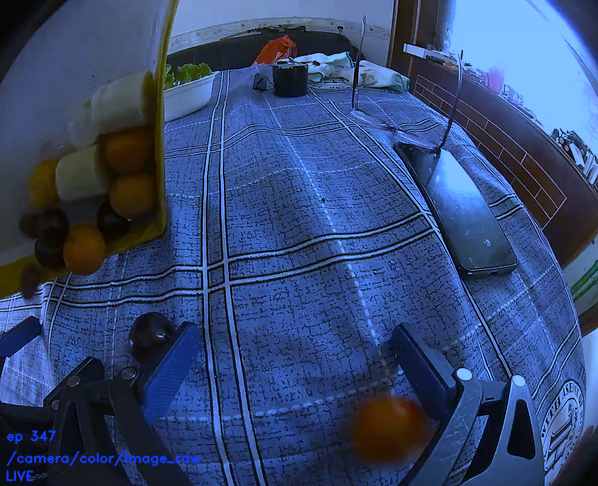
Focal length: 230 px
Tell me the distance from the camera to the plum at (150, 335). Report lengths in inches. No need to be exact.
Roughly 4 in
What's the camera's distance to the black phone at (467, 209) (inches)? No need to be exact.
Roughly 6 in
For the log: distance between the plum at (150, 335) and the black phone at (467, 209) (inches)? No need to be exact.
Roughly 10 in
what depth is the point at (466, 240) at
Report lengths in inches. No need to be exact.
Roughly 5 in
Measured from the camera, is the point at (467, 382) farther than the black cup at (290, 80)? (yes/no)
No
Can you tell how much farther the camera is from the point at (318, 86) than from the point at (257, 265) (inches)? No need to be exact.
Roughly 8 in
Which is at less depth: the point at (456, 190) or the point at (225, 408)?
The point at (225, 408)
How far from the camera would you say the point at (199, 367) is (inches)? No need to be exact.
Roughly 4 in
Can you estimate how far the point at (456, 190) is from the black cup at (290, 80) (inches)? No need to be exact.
Roughly 11 in
